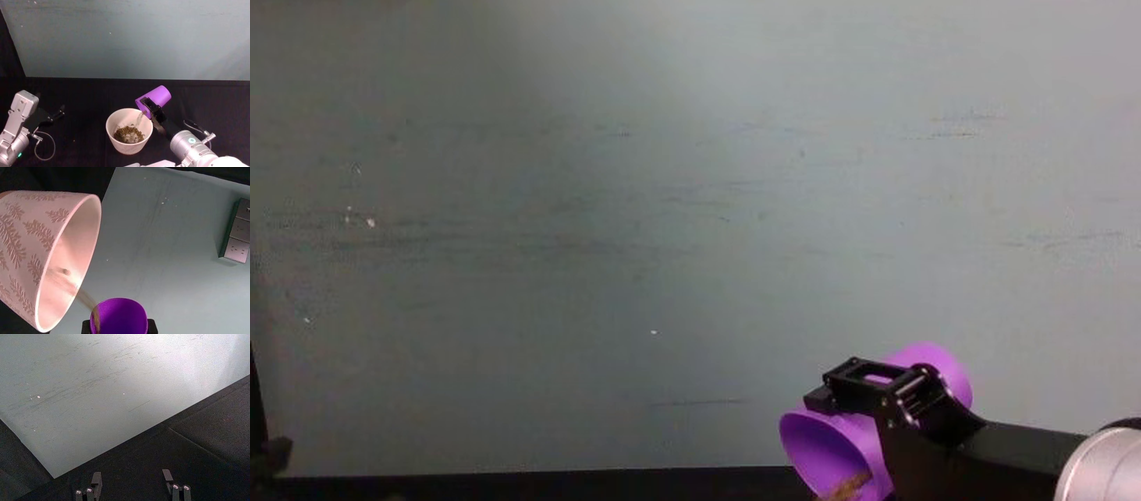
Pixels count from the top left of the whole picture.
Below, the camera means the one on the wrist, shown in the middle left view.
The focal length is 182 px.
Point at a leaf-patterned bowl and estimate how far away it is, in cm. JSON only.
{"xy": [33, 251], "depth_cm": 11.5}
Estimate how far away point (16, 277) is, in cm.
12.0
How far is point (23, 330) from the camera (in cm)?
31.0
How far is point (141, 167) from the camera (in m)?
0.809
